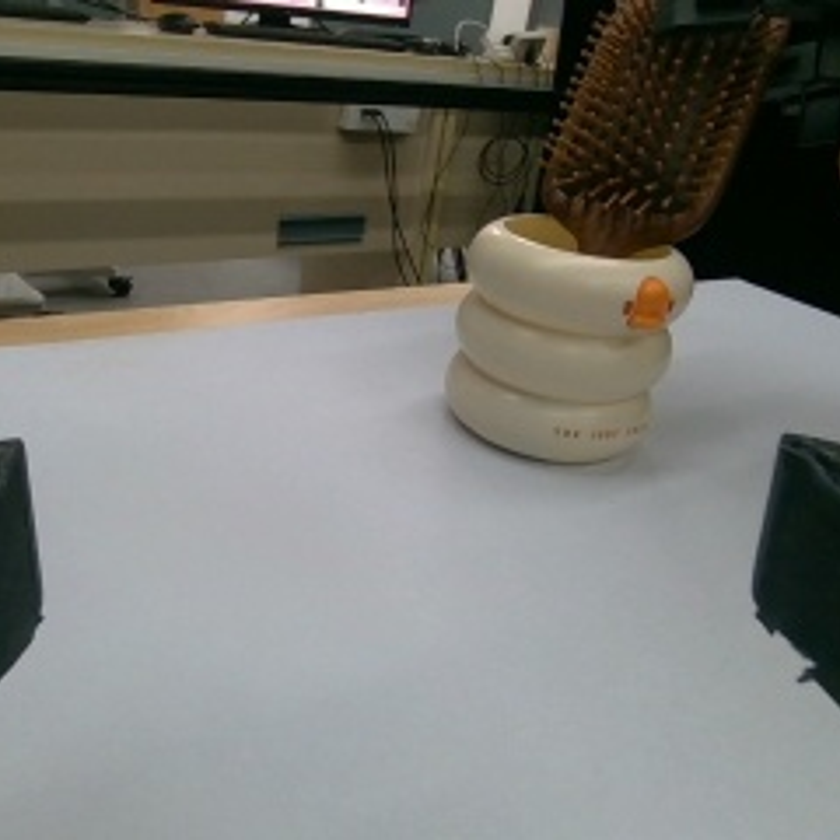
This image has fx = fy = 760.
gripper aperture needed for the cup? 9.8cm
